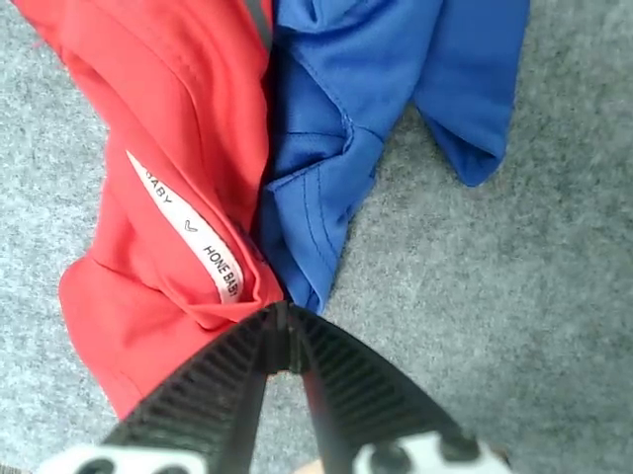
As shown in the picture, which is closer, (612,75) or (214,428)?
(214,428)

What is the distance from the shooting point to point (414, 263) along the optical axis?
0.688 ft

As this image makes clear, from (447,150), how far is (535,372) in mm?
119

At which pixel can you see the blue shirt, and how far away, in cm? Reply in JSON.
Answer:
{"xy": [376, 89], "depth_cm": 15.4}

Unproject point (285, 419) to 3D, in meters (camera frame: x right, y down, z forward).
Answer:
(-0.015, 0.095, 0.234)

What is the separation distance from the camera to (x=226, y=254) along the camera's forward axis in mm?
150

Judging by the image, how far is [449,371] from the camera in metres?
0.221

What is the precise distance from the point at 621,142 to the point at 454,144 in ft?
0.242

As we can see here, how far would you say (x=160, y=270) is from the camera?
0.151 meters

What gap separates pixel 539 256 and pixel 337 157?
0.373ft

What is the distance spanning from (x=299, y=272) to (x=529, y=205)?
0.109 m

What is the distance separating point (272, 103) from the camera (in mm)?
161

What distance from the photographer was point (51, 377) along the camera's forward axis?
0.236 metres

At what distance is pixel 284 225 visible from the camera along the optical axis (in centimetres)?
17.1

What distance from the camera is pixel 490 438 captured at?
0.228 m

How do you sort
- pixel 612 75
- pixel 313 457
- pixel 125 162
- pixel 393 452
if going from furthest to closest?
pixel 313 457, pixel 612 75, pixel 125 162, pixel 393 452

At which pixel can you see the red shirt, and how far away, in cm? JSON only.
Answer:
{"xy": [149, 149], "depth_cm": 13.0}

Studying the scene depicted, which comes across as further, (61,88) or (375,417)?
(61,88)

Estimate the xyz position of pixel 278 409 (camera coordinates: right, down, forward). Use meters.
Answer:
(-0.019, 0.089, 0.233)
